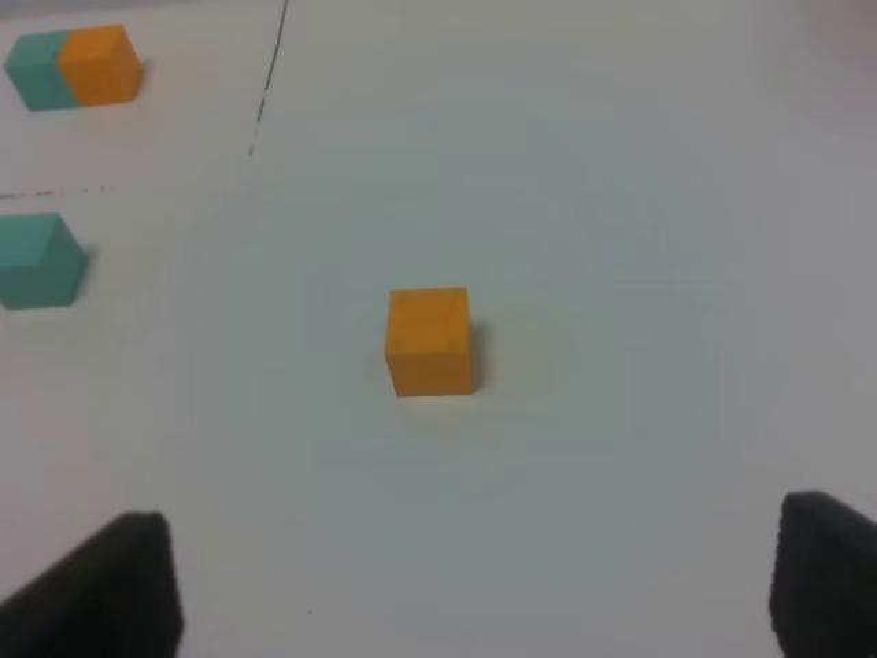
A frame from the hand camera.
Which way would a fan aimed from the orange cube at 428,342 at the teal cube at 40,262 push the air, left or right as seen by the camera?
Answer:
Left.
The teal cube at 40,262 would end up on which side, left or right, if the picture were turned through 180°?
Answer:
Right.
